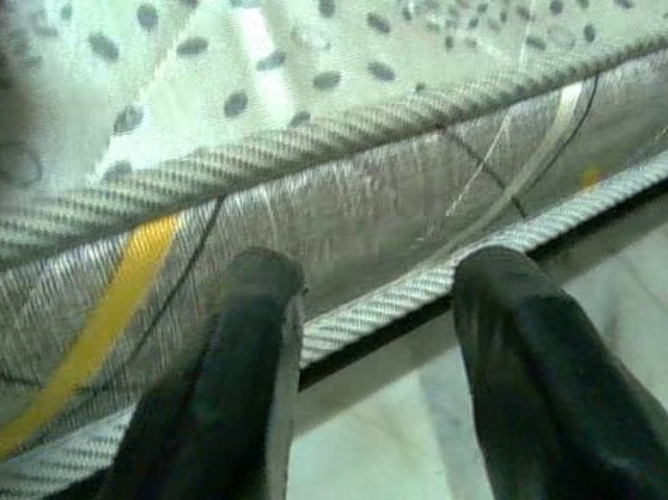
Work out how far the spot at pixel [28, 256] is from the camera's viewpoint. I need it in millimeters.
118 mm

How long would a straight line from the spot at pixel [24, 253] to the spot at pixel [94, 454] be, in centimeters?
7 cm

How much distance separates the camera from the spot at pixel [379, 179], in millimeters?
160 mm

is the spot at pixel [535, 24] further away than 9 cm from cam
yes

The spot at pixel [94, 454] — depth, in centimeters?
16 cm

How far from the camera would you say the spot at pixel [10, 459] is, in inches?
6 in

